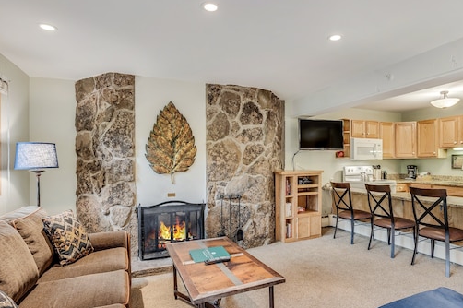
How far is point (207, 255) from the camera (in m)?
2.378
